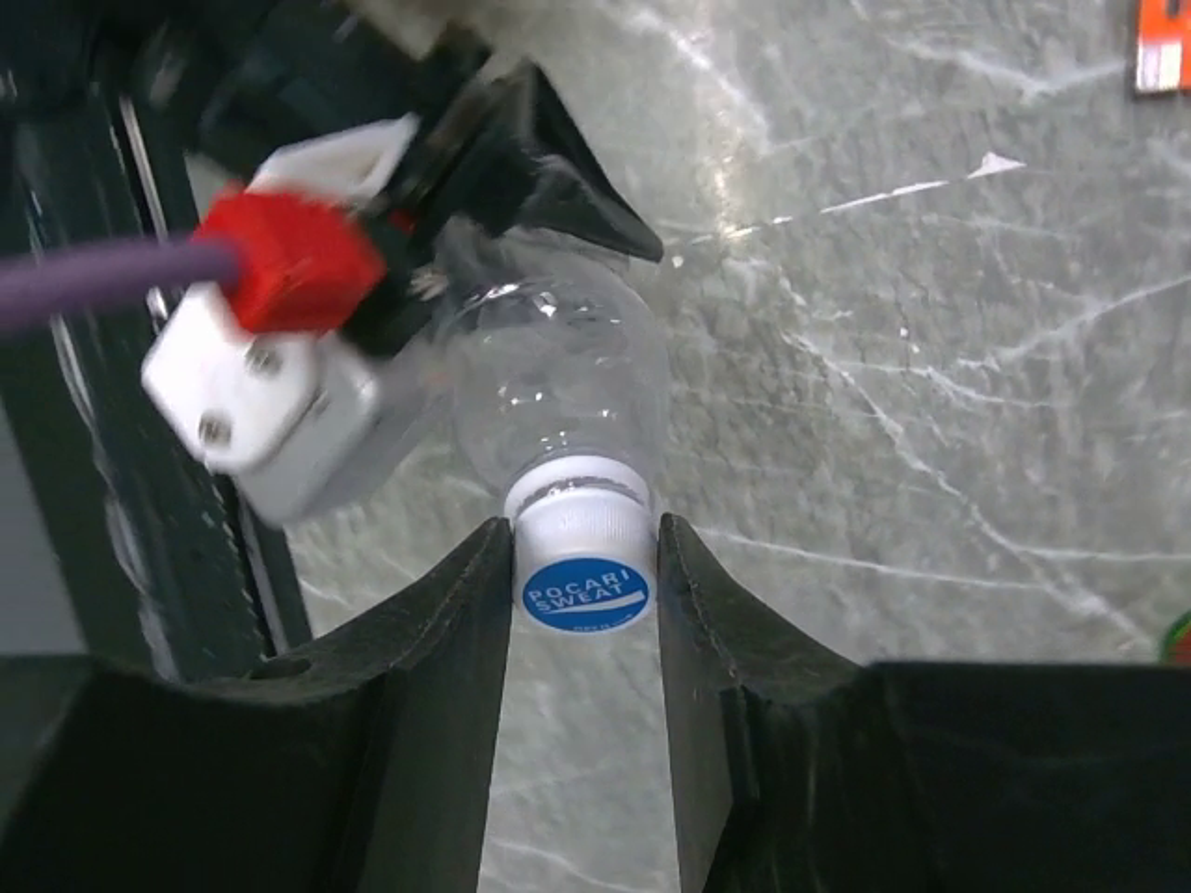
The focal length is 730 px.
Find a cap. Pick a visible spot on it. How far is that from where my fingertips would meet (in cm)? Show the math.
Where the fingertips would meet: at (583, 533), depth ~ 14.9 cm
Cap: at (581, 510), depth ~ 14.0 cm
Ahead = object depth - fingertip depth = 14.0 - 14.9 = -0.9 cm
Right of the fingertips ~ 0.0 cm
Down from the fingertips ~ -0.5 cm
Straight-line distance = sqrt(ahead**2 + right**2 + down**2) = sqrt((-0.9)**2 + 0.0**2 + (-0.5)**2) = 1.0 cm
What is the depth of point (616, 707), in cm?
42.1
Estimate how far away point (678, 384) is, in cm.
39.0
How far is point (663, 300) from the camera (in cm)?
38.4
